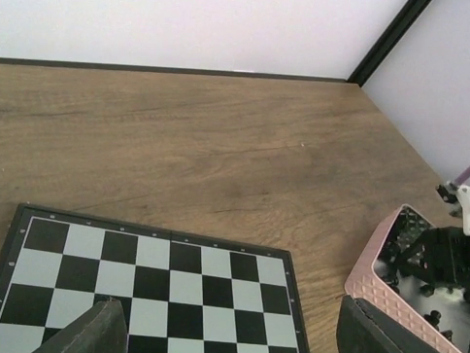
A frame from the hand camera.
How far ahead of the fingertips is the board seen at (218, 345), measured along the gripper's pointing direction? Give it in millimetres.
169 millimetres

Figure out whether the board seen at (218, 345) lies left or right of the hand.
left

how about the board seen at (218, 345), up or down from the tool axis in the gripper cam?
down

